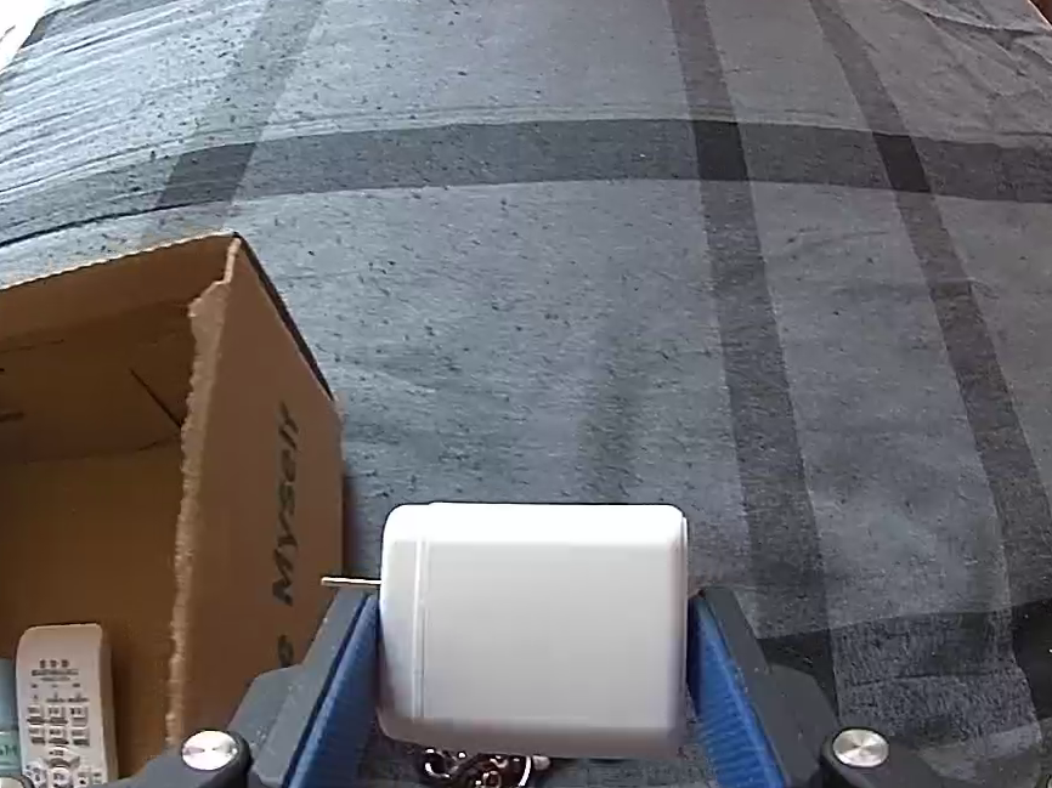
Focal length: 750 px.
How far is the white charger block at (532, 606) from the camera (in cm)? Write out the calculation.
Physical size ≈ 4.0 cm
Edge pixels: (531, 753), (534, 505)
Apparent size = sqrt((534 - 531)^2 + (753 - 505)^2) = 248 px
Depth = focal length * physical size / apparent size = 750 * 4.0 / 248 = 12.1 cm
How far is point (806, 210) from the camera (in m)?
0.378
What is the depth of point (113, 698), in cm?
25.5
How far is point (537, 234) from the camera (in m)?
0.375
